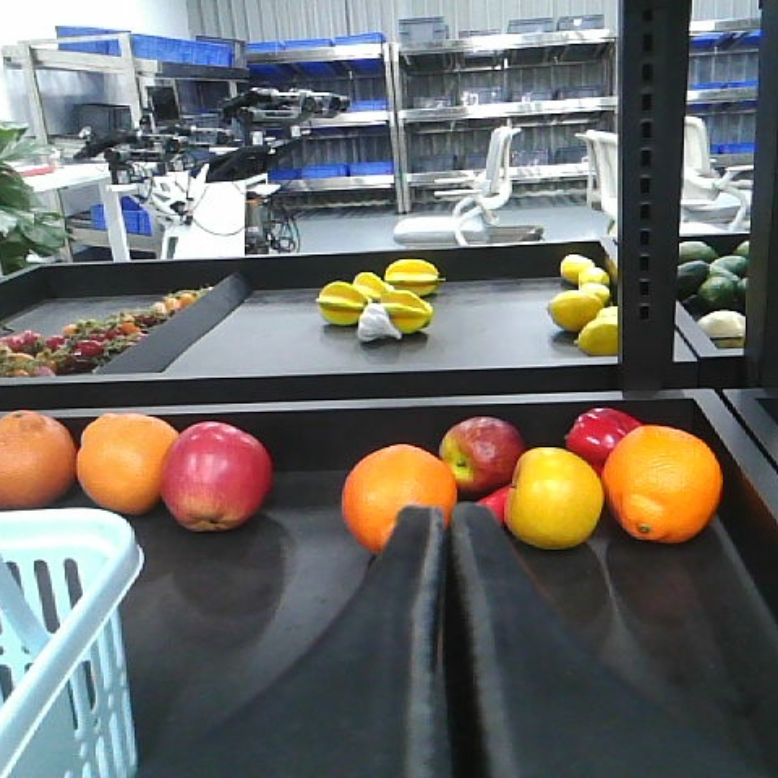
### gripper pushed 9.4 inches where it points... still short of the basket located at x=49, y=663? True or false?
False.

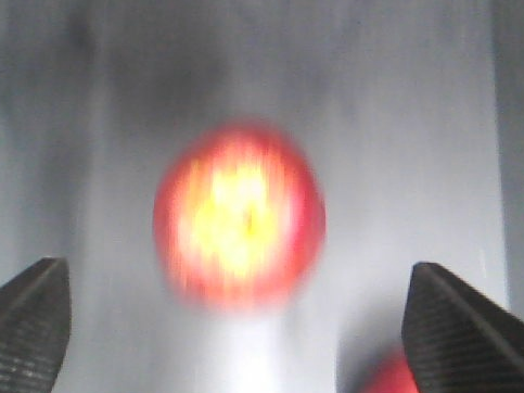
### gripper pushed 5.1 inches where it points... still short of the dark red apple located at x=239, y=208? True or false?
False.

